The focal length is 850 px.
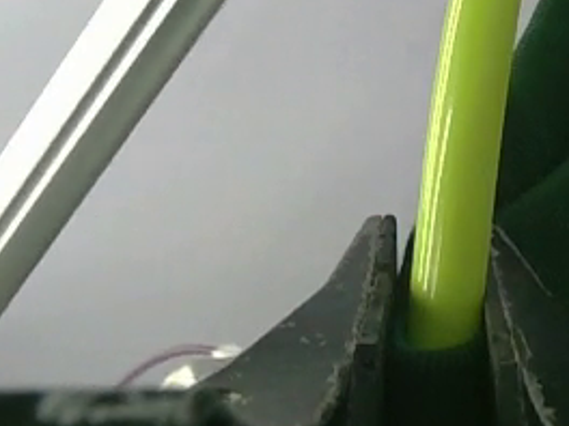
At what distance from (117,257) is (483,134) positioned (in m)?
0.87

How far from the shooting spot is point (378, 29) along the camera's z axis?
82.2cm

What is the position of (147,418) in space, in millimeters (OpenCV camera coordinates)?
(-5, 8, 36)

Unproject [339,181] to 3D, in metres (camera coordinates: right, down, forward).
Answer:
(0.059, -0.033, 0.892)

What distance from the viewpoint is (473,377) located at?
99 millimetres

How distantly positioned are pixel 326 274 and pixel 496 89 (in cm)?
83.4

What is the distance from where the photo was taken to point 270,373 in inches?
3.28

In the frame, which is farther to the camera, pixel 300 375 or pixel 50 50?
pixel 50 50

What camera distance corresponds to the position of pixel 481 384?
0.322 ft

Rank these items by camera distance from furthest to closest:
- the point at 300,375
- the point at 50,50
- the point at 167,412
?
the point at 50,50, the point at 300,375, the point at 167,412

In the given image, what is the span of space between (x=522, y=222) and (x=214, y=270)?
81.7 cm

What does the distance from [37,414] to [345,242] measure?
2.910 feet

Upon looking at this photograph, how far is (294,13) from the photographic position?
82.5cm

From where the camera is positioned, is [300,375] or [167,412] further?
[300,375]

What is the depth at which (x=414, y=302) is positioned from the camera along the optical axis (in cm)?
10.8

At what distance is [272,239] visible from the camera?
3.042 ft

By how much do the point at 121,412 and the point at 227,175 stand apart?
2.849ft

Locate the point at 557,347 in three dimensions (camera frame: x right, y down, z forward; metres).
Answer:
(0.028, 0.014, 0.085)

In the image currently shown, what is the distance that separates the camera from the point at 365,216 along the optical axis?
0.91 metres

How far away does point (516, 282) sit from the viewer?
0.344 feet

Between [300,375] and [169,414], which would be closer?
[169,414]

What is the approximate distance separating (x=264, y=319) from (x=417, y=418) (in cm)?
87.5

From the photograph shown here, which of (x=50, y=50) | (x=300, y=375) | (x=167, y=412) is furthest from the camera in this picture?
(x=50, y=50)
